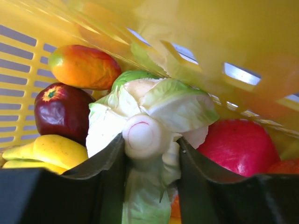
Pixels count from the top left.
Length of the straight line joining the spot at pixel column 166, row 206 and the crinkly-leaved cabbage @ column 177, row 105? 7.0 cm
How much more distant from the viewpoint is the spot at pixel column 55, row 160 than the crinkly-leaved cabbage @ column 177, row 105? 3.8 cm
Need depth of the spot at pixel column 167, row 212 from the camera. 12.2 cm
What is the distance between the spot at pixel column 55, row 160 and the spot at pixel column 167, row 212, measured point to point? 11.6 cm
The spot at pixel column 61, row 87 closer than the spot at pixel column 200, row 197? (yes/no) No
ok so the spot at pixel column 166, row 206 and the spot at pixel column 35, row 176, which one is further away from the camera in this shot The spot at pixel column 166, row 206
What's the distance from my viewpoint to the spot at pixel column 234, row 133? 16.2 cm
